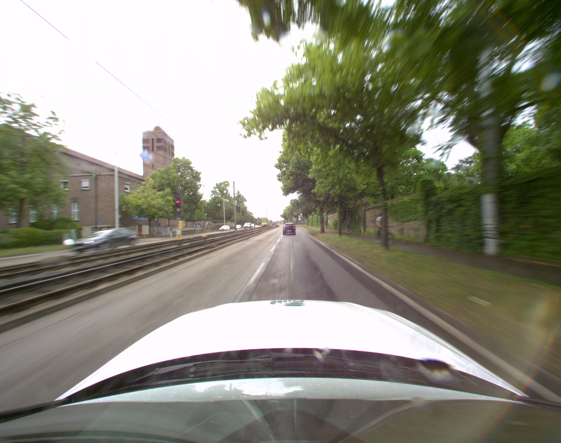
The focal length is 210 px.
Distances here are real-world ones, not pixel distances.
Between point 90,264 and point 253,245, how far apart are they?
787 cm

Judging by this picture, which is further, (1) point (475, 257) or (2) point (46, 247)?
(2) point (46, 247)

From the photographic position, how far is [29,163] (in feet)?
70.4

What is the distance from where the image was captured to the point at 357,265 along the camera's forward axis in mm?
6844

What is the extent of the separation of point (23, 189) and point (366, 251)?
28648 mm

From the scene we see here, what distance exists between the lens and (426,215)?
34.4 feet

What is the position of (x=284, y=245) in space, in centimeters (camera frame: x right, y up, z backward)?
(3, -158, -1352)

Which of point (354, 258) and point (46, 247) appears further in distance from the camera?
point (46, 247)

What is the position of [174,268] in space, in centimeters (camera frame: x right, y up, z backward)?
(-368, -159, -700)

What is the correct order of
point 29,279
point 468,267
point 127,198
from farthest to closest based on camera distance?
point 127,198 > point 29,279 > point 468,267

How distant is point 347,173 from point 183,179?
3649 cm

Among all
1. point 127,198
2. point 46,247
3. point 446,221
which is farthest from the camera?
point 127,198

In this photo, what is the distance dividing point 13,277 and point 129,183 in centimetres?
3374

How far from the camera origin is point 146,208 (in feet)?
99.7

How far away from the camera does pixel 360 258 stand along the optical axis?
7434mm

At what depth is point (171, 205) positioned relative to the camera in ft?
133

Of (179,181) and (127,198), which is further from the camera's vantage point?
(179,181)

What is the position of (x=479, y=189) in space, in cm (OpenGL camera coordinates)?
(674, 105, -724)

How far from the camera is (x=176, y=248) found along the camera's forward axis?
12325mm

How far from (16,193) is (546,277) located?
3298cm

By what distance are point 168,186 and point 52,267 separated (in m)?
37.0

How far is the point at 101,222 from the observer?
30.8 meters

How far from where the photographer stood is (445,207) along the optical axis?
9.12 metres
